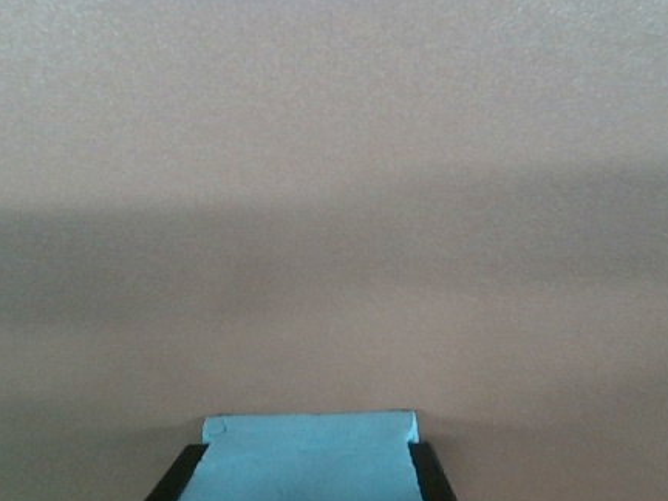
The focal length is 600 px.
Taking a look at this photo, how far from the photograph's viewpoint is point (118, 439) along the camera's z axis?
173 millimetres

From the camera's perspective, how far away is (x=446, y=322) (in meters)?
0.161

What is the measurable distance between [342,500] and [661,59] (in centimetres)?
12.7

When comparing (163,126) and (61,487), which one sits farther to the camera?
(61,487)

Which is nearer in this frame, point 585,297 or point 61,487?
point 585,297

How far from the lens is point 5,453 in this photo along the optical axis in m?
0.176

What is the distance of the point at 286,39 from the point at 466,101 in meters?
0.047

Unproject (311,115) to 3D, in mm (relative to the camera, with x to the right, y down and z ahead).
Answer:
(-5, -34, 150)

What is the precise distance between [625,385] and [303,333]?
0.296 ft

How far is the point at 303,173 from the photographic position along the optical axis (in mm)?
153

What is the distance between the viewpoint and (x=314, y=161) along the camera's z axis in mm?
152

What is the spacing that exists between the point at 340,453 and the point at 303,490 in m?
0.018

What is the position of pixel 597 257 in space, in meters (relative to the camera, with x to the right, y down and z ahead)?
(0.069, 0.002, 0.155)

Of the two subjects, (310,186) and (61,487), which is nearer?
(310,186)

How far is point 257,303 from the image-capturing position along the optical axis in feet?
0.531

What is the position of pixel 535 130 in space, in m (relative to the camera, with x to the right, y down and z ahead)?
(0.051, -0.030, 0.148)

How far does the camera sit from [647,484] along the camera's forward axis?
170 millimetres

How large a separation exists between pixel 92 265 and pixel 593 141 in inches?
5.29

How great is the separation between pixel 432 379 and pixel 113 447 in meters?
0.094

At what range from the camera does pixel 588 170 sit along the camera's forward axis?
150 millimetres

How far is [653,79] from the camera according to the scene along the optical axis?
14.4cm
